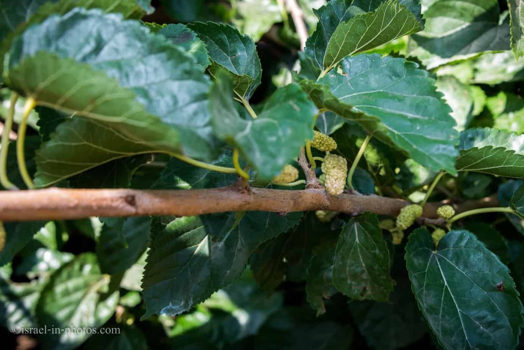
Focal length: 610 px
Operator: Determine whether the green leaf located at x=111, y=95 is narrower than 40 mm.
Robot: No
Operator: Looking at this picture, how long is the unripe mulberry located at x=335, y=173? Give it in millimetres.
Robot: 19 mm
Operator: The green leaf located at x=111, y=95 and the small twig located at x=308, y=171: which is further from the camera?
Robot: The small twig
